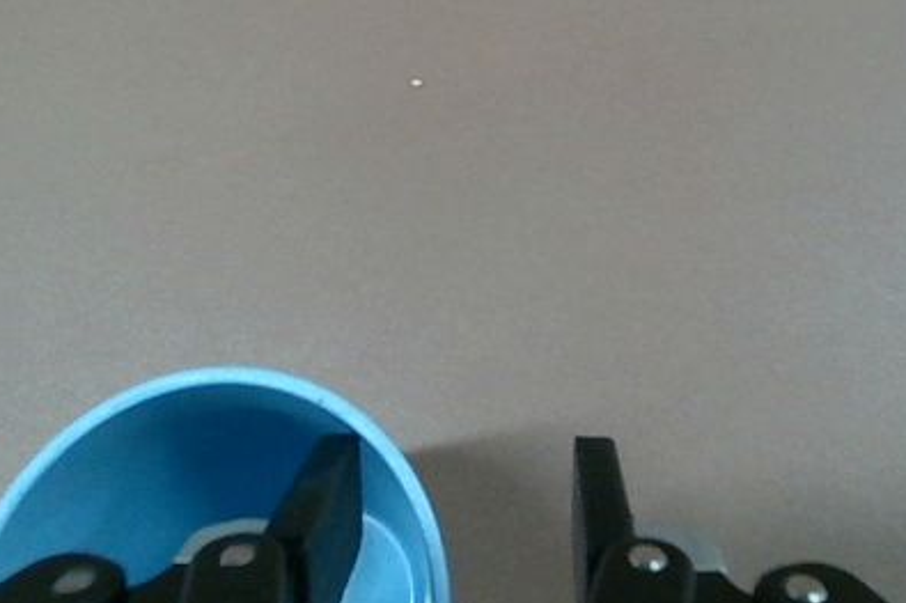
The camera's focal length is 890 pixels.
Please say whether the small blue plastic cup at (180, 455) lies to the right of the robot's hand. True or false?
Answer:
false
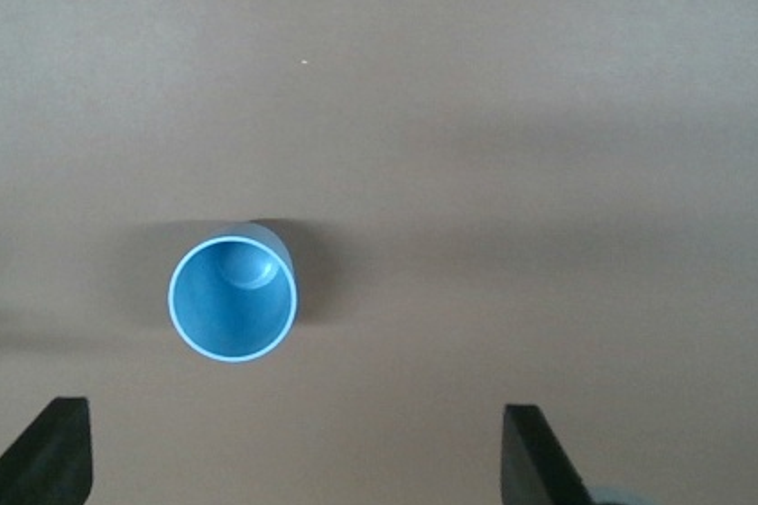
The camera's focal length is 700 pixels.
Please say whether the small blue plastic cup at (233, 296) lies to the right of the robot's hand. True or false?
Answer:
false
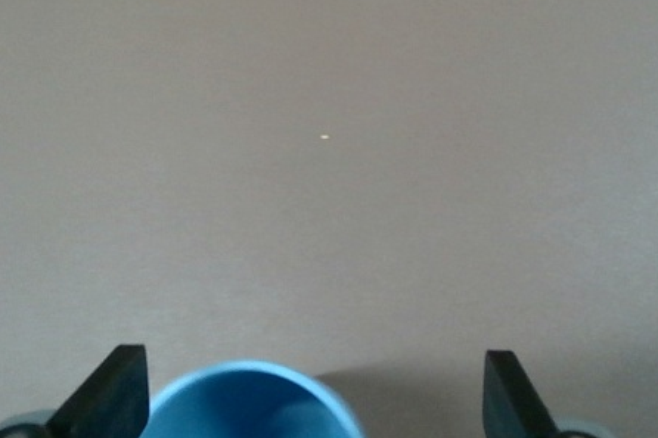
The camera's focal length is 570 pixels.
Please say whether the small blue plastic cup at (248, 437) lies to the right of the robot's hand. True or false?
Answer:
false
